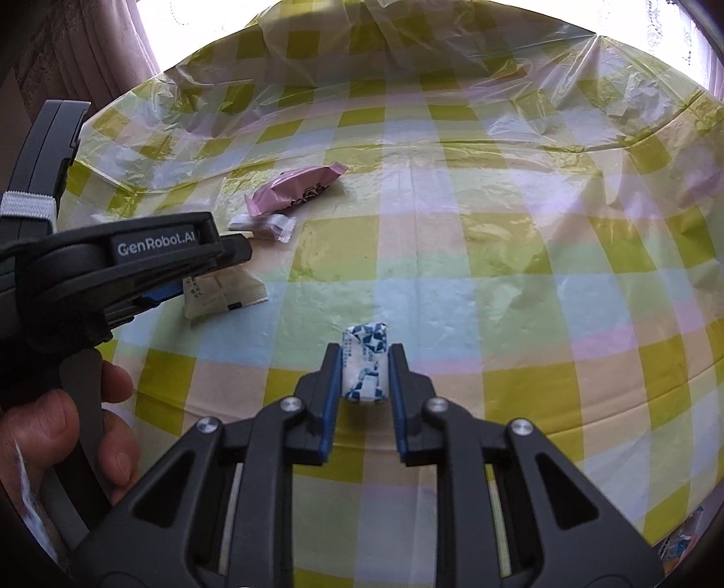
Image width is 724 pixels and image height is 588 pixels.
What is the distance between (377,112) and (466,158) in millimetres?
153

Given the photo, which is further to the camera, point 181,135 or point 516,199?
point 181,135

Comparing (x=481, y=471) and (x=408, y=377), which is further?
(x=408, y=377)

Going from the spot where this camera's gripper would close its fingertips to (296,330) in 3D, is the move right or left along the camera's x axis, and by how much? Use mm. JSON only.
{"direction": "left", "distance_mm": 41}

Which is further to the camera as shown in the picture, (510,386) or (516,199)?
(516,199)

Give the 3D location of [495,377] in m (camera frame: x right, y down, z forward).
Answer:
(0.064, 0.047, 0.121)

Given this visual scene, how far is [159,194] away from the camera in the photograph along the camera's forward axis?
0.290 metres

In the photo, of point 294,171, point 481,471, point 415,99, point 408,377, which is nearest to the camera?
point 481,471

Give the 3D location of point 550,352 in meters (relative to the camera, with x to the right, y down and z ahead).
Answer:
(0.098, 0.038, 0.121)

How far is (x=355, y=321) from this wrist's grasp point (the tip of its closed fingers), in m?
0.027

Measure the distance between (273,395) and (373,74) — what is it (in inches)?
18.24

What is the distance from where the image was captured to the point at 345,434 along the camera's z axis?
0.386 feet

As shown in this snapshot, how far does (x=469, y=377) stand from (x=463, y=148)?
21.0cm

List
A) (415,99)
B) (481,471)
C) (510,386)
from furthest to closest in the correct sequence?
1. (415,99)
2. (510,386)
3. (481,471)

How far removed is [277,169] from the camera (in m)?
0.257

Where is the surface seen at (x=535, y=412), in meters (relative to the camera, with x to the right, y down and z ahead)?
(0.083, 0.064, 0.106)

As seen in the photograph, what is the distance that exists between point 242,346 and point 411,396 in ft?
0.366

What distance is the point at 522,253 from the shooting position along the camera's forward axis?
0.157 meters

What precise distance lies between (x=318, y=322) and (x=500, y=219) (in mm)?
140

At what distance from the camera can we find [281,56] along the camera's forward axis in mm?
334

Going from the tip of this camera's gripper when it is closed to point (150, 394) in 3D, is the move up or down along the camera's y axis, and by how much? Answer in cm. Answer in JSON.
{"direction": "down", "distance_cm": 4.2}

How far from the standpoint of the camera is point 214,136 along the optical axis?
0.357 metres

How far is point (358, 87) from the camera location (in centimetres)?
36.5

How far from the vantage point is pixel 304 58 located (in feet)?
1.114

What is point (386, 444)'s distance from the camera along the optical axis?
4.42 inches

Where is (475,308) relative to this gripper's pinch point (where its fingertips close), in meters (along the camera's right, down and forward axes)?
(0.059, -0.022, 0.014)

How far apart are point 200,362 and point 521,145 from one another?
334mm
